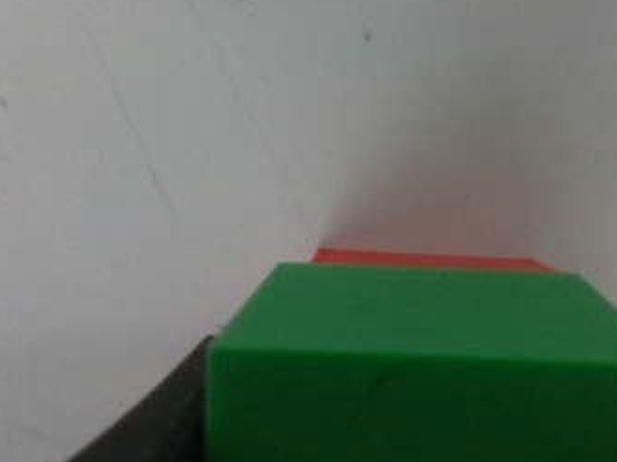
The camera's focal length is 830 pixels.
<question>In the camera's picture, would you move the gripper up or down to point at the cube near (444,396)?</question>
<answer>up</answer>
